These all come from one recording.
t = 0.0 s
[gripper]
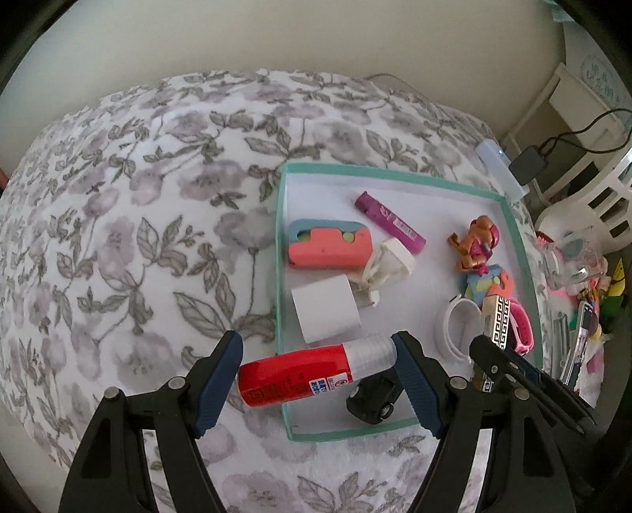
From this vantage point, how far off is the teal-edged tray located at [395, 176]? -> 230 mm
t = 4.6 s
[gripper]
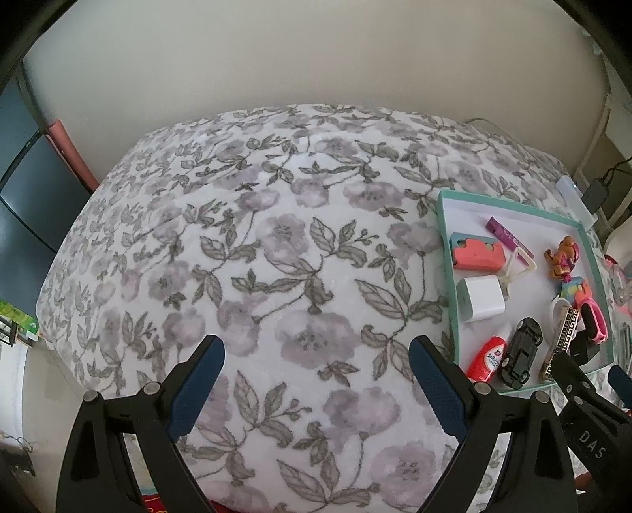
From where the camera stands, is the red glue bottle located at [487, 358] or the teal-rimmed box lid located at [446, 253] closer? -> the red glue bottle
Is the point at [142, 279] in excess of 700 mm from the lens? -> nope
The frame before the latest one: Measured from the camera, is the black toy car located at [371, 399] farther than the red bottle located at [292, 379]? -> yep
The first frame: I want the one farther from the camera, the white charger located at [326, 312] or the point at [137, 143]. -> the point at [137, 143]
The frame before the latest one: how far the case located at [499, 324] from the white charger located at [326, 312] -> 133 mm
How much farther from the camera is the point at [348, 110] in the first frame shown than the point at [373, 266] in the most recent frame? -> 41 mm
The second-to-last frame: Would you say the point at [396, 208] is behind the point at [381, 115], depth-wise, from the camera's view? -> nope
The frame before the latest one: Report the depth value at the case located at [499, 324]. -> 139 mm
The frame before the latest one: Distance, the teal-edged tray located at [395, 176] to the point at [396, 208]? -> 35 mm
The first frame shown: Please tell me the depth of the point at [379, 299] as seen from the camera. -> 208 mm
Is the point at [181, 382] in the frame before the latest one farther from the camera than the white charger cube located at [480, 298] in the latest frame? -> nope
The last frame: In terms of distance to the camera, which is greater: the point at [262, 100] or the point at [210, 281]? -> the point at [262, 100]
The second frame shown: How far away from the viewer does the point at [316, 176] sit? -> 336 mm
